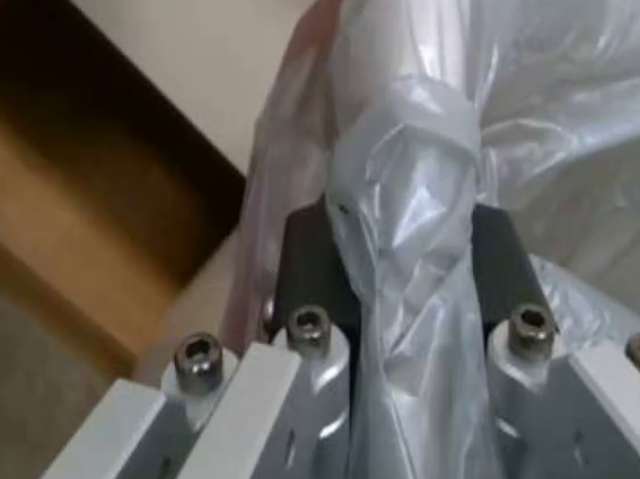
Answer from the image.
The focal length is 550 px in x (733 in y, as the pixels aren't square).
Tell me the distance from the viewpoint to pixel 160,53. Answer in inches. Leave out the unit.
Answer: 14.7
Tell me the distance from the viewpoint to pixel 91,351. Answer in inches. Leave out the unit.
Answer: 21.8
Tell me the distance from the viewpoint to pixel 318,344. Answer in inches. Leave out the unit.
Answer: 3.8
Tell me the distance from the viewpoint to pixel 494,7. Answer in inches. Leave out the unit.
Answer: 5.0
Tell me the distance from the viewpoint to pixel 124,5. Answer in inches. Leave out the unit.
Answer: 14.2
Tell me the distance from the viewpoint to pixel 103,94. Answer in inches. Leave out the unit.
Answer: 25.6
Next, the distance between pixel 103,94 and pixel 124,5. Answer in inches. Leave out the unit.
Answer: 12.4
What's the camera's distance to pixel 263,381? Answer in inches. Leave out the unit.
Answer: 3.3
